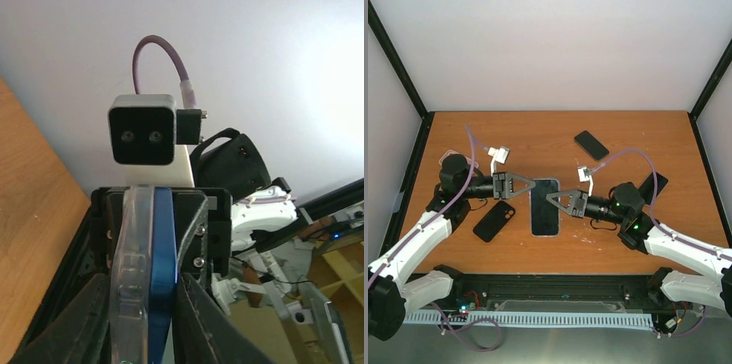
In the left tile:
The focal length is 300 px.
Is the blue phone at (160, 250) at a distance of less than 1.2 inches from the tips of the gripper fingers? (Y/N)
Y.
